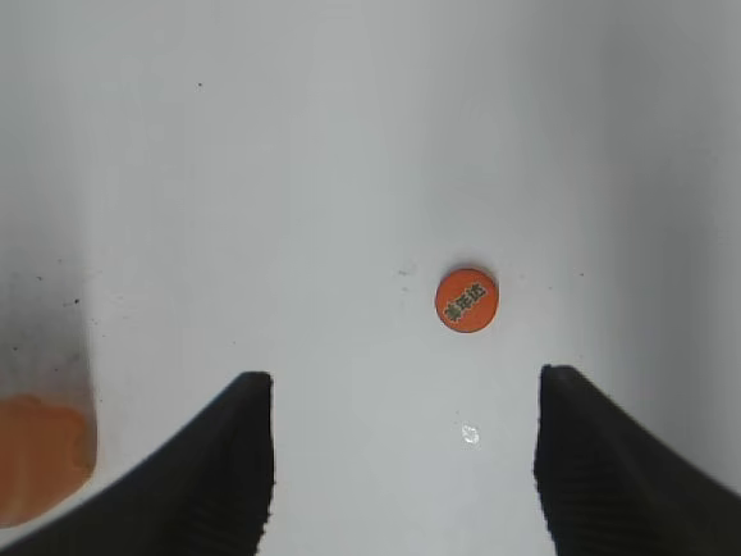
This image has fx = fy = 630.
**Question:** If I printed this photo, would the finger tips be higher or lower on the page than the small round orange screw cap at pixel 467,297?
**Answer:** In the photo, the finger tips appear lower than the small round orange screw cap at pixel 467,297.

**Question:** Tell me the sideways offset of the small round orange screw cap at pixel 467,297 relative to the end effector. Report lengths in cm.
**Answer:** Maybe 3 centimeters to the right.

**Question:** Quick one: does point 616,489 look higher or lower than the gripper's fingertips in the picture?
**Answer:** Point 616,489 is lower in the picture.

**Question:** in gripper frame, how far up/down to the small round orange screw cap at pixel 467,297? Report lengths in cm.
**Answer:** Go 5 centimeters down.

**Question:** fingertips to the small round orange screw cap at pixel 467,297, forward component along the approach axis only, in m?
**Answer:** 0.15 meters in the pointing direction.

